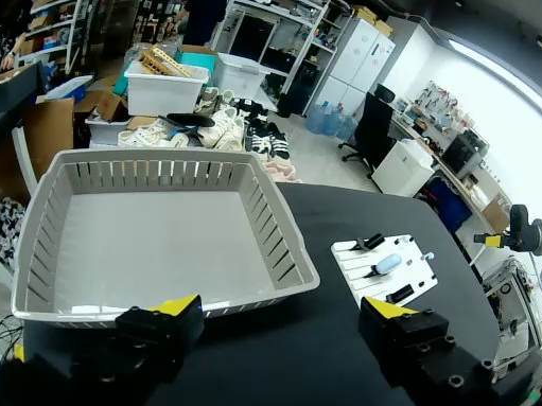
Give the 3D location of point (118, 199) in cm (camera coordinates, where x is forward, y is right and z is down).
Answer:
(29.9, -24.5, -0.9)

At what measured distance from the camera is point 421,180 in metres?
2.147

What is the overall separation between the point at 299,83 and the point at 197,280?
10.843 ft

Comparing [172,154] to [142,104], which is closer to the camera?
[172,154]

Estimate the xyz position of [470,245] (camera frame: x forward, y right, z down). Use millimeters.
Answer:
(2038, 2621, 517)

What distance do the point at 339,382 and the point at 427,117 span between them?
12.609ft

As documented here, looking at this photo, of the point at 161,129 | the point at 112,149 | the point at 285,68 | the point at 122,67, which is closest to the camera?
the point at 112,149

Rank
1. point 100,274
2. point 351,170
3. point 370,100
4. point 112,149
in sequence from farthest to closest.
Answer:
point 351,170 > point 370,100 > point 112,149 > point 100,274

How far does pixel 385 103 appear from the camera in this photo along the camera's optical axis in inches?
78.46

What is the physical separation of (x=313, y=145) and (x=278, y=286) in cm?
259.5

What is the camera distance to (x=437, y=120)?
259.4 cm

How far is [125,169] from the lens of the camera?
0.288 metres

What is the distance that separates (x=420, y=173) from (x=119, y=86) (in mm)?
2823

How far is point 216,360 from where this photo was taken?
0.198 meters

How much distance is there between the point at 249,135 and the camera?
985 mm

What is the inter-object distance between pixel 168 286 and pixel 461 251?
10.937ft

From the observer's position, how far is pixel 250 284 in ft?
0.952

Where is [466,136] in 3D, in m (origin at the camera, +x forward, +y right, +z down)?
(1.884, 2.377, -0.883)

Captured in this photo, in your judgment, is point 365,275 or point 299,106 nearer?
point 365,275

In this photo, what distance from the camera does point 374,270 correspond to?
341 mm

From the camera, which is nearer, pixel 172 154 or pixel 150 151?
pixel 150 151

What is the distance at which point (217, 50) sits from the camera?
2404 millimetres

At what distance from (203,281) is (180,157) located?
18.7 centimetres
